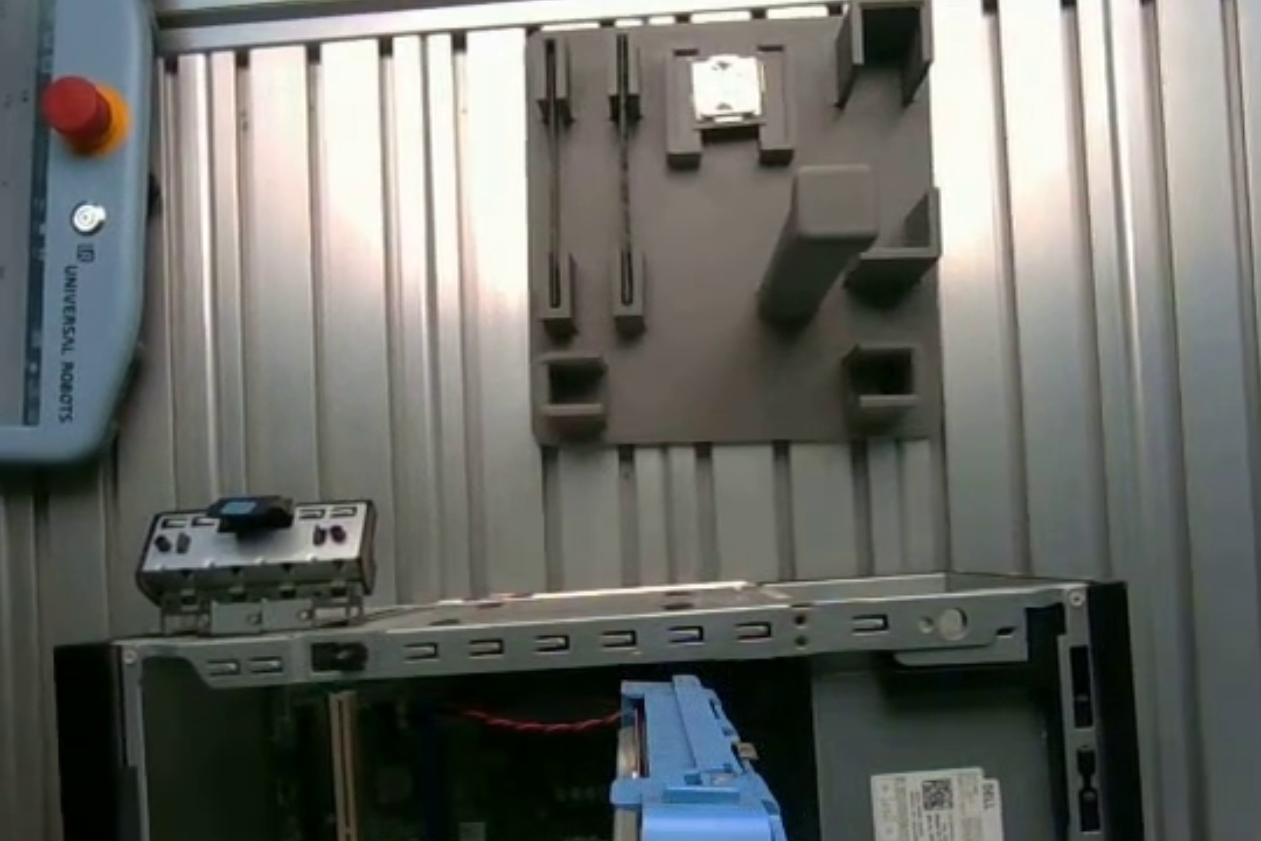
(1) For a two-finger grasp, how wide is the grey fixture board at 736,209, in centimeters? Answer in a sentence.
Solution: From the image, the width of the grey fixture board at 736,209 is estimated at 20.1 centimeters.
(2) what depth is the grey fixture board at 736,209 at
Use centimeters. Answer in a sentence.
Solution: The range from the camera to the grey fixture board at 736,209 is 47.2 centimeters.
